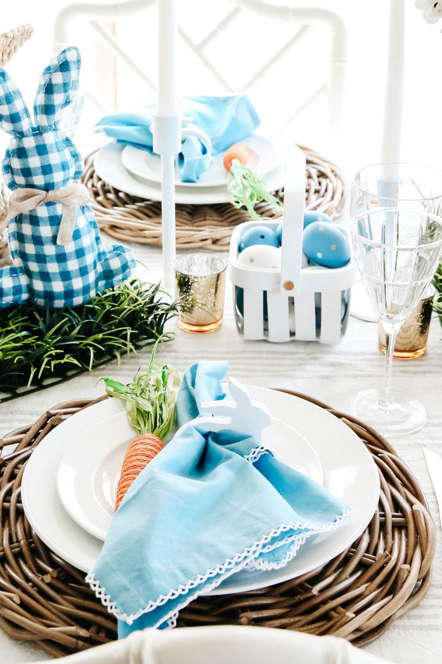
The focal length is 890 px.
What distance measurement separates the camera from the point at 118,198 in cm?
130

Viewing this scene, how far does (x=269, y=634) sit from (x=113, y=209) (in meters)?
0.98

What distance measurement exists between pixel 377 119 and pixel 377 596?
2.44 meters

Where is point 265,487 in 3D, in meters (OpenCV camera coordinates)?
(0.03, 0.11, 0.66)

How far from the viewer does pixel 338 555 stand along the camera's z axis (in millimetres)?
668

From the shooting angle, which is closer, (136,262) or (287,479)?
(287,479)

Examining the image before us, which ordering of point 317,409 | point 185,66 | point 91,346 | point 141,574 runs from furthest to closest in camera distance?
1. point 185,66
2. point 91,346
3. point 317,409
4. point 141,574

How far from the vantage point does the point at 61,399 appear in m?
0.90

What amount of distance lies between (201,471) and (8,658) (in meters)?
0.20

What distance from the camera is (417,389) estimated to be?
93 cm

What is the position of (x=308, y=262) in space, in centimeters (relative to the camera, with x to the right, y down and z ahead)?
(10, -8, 100)

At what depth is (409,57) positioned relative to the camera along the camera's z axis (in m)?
3.20

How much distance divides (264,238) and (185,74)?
1839mm

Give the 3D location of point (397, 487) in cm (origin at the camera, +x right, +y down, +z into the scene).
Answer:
(15, 13, 75)

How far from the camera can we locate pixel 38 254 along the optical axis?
992 mm

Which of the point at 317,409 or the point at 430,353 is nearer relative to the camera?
the point at 317,409

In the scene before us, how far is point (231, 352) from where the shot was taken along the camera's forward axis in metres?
0.99

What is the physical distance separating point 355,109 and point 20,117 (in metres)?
2.34

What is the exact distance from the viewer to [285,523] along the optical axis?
63 centimetres

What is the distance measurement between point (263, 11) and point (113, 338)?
970mm

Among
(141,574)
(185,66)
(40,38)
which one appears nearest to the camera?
(141,574)

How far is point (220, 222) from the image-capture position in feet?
4.07

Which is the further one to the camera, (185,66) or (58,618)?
(185,66)
